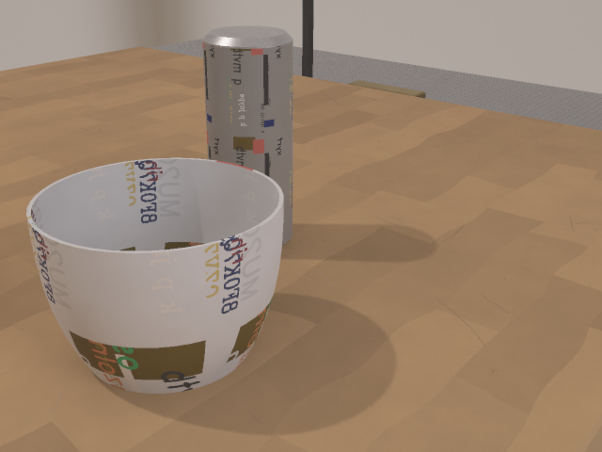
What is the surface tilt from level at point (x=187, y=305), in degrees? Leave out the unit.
84
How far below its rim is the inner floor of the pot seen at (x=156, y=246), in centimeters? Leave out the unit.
7.5
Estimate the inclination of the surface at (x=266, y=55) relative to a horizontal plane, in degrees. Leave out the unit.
90
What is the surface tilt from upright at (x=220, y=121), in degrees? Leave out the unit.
0
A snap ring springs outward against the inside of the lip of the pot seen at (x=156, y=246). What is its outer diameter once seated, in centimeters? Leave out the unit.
11.1
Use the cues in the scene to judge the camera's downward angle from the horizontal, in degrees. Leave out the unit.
24
